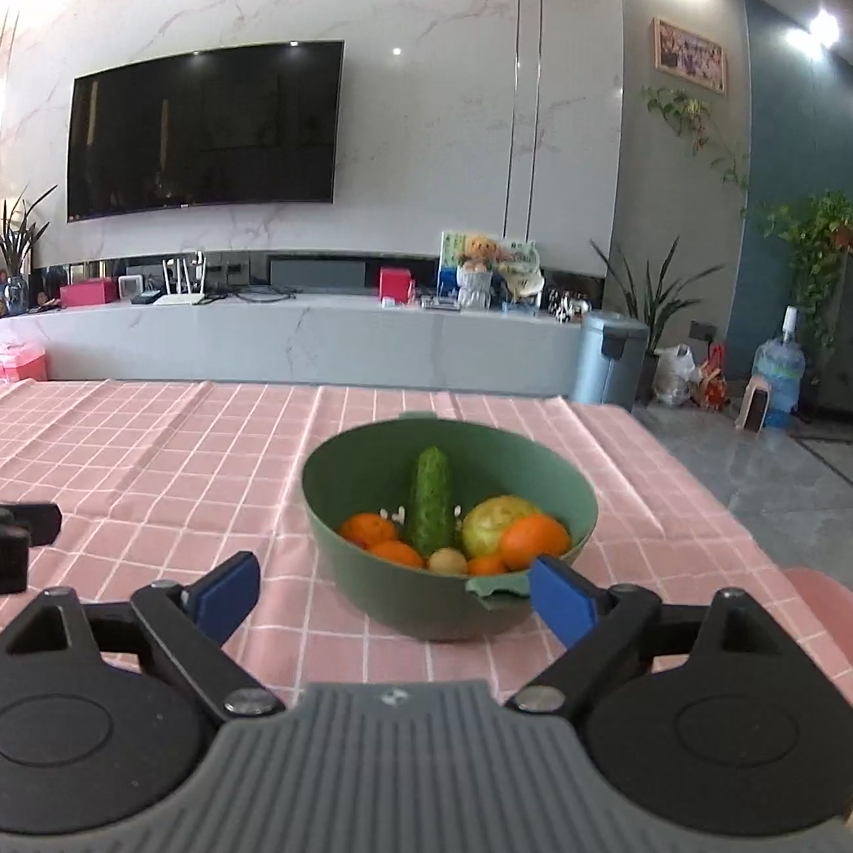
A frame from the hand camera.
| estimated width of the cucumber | 31 mm |
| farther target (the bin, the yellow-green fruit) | The bin |
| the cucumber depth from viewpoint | 338 mm |
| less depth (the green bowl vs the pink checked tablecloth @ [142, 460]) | The green bowl |
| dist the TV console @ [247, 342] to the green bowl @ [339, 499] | 1548 mm |
